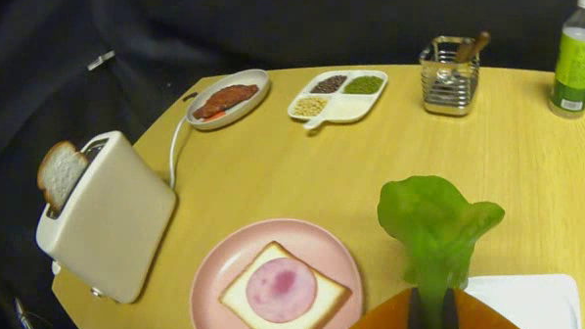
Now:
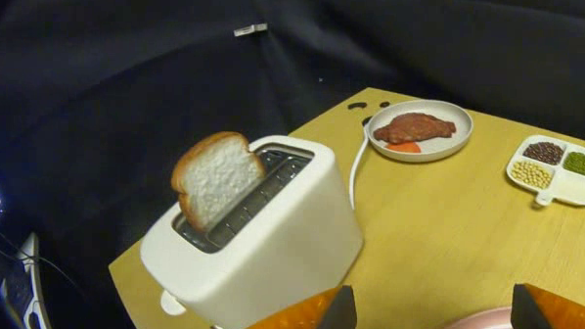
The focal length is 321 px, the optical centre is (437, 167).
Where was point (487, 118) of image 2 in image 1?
[288, 72]
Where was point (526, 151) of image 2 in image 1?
[313, 88]
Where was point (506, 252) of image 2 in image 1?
[279, 178]
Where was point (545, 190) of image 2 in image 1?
[316, 116]
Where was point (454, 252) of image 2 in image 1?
[240, 189]
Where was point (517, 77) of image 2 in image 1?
[304, 30]
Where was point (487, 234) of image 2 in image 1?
[266, 168]
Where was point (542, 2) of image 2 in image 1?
out of view
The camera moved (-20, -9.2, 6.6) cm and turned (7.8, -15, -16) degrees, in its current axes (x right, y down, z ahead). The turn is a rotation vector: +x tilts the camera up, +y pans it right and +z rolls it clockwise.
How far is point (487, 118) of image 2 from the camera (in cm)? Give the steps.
Match in image 1: (288, 72)
Lens distortion: too large to triangulate
Depth by eye: about 68.3 cm
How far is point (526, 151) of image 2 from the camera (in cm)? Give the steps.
Match in image 1: (313, 88)
Lens distortion: too large to triangulate
Depth by eye: about 55.2 cm
